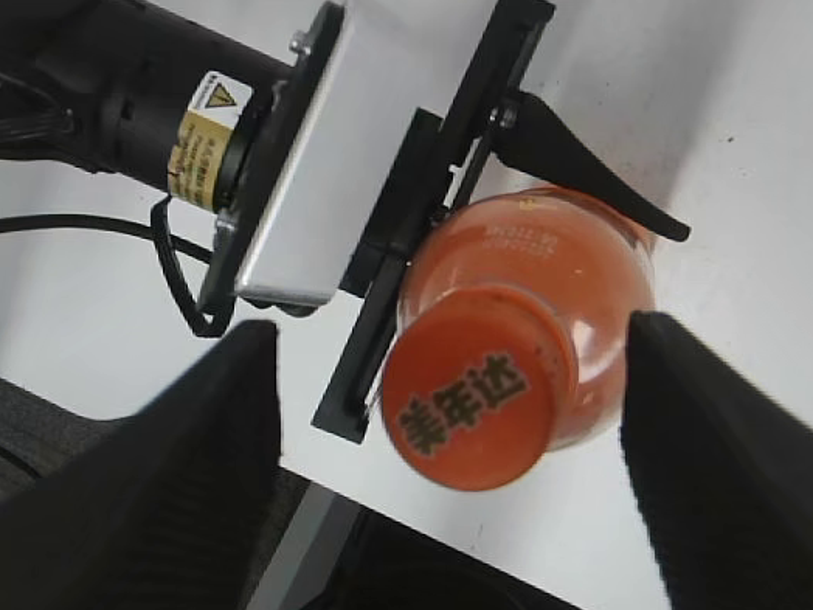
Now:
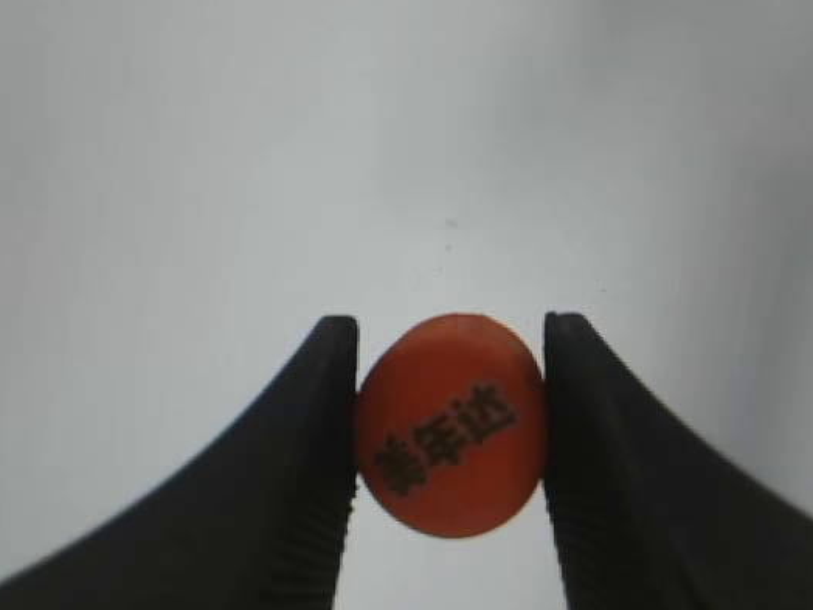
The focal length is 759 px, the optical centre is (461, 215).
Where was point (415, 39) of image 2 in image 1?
out of view
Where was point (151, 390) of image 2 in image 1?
[793, 365]
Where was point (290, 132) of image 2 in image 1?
out of view
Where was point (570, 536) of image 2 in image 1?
on the gripper
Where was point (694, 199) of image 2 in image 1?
out of view
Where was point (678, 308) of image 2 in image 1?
out of view
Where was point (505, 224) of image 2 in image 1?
out of view
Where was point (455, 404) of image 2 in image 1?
moved
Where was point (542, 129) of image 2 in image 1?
out of view
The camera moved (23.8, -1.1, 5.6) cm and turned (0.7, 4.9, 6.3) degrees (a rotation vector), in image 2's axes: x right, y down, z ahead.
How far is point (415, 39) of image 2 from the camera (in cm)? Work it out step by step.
In image 1: out of view, so can't triangulate
Depth ≈ 25.5 cm
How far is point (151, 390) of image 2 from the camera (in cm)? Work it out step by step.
In image 1: (793, 365)
Lens distortion: small
Without the rotation = (793, 365) rotated by (-0.7, -4.9, -6.3) degrees = (733, 337)
Disparity in x = 733 - 151 = 582 px
Pixels from centre = 733 - 461 = 272 px
Depth = (focal length * move right - pixels from centre * move ahead) / disparity = (759 * 23.8 - 272 * 5.6) / 582 = (18064.2 - 1523.2) / 582 = 16541 / 582 = 28.4 cm
